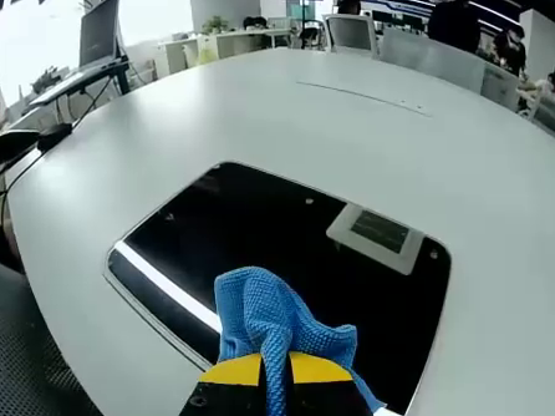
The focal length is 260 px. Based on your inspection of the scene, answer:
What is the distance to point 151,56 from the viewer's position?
3.935m

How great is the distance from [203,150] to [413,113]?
36.9 cm

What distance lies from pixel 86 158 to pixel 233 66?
583 millimetres

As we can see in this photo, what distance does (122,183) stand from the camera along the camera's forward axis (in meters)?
0.259

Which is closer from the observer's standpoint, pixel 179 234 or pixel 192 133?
pixel 179 234

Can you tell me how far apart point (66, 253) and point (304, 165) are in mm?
250

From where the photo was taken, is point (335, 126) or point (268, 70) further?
point (268, 70)

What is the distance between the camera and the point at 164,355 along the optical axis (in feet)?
0.405

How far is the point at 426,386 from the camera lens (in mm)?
103

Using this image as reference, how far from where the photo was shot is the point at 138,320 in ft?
0.458

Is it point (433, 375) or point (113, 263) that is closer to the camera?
point (433, 375)

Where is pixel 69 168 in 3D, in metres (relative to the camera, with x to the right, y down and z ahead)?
(-0.320, -0.072, 0.311)

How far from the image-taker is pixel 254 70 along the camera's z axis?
0.665 metres

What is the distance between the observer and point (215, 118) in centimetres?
37.6

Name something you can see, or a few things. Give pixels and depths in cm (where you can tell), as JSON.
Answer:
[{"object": "cloth", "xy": [278, 315], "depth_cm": 11.3}, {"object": "mirror", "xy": [258, 241]}]

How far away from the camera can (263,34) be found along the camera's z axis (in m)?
3.750

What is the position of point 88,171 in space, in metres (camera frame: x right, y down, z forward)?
(-0.257, -0.059, 0.293)

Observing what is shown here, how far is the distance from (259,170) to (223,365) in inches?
7.56
